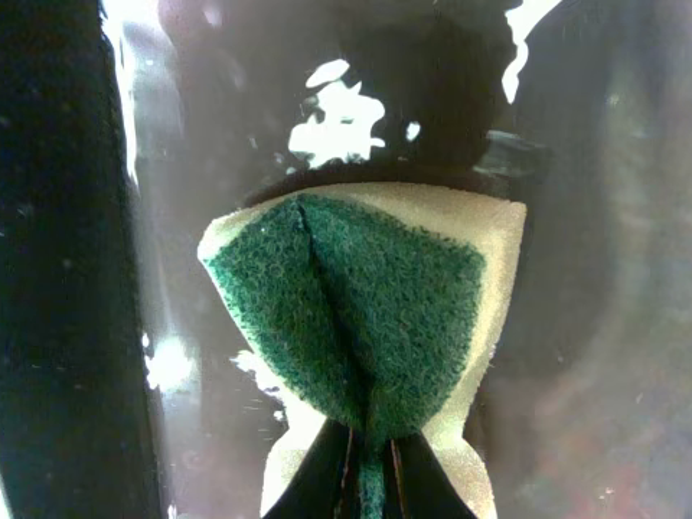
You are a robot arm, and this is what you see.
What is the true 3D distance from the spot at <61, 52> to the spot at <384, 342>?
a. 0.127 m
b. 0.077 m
b
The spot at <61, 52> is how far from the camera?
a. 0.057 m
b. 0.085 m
b
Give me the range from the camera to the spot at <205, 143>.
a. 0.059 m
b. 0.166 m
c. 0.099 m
c
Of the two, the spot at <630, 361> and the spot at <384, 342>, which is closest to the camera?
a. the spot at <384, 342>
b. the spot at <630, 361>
a
